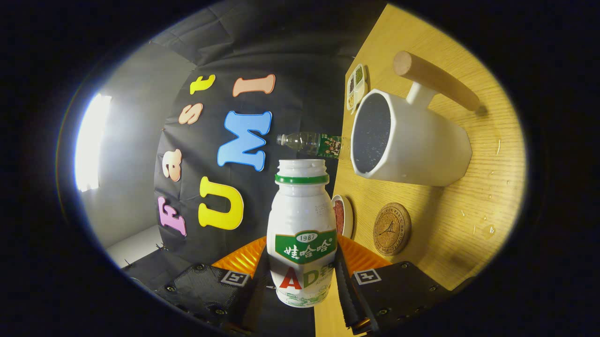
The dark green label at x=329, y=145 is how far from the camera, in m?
0.374 m
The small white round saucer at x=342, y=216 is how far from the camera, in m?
0.374 m
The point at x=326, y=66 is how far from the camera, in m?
0.755 m
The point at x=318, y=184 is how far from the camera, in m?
0.103 m
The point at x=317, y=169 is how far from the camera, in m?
0.103 m
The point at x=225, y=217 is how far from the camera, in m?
0.773 m
